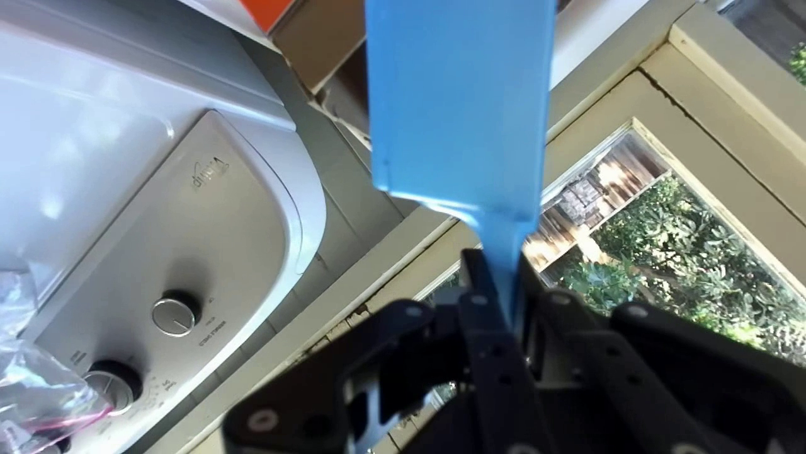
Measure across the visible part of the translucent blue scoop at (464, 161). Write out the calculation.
Real size ≈ 5.4 cm
Opposite edges: (372, 161), (542, 161)
Size in pixels = 542 - 372 = 170 px
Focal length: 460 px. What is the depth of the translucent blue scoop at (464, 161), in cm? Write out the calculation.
Distance from the camera = focal length * real size / size in pixels = 460 * 5.4 / 170 = 14.6 cm
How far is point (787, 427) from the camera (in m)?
0.089
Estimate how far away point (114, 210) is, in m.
0.511
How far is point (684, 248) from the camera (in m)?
0.635
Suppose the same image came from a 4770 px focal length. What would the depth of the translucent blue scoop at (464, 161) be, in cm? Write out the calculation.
Distance from the camera = focal length * real size / size in pixels = 4770 * 5.4 / 170 = 151.5 cm
